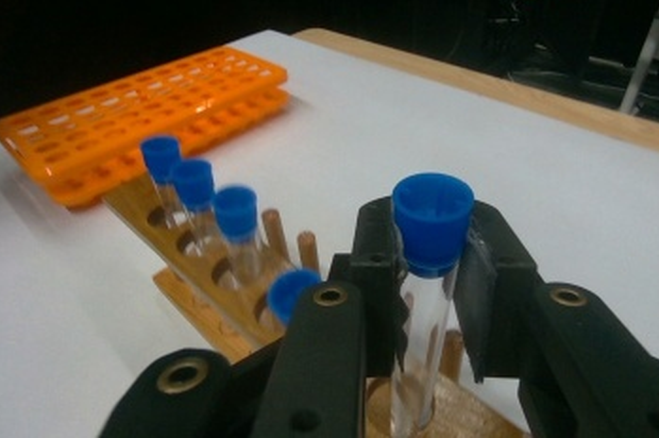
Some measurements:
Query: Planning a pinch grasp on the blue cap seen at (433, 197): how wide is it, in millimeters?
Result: 14 millimeters.
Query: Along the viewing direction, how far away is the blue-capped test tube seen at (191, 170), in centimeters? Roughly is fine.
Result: 17 centimeters.
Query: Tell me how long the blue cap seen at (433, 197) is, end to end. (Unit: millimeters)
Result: 21 millimeters.
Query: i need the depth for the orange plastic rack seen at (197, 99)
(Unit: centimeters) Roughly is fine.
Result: 39 centimeters.
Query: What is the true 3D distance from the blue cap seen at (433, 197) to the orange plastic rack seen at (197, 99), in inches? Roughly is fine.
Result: 15 inches.
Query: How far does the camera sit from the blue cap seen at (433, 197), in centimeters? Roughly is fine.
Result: 8 centimeters.
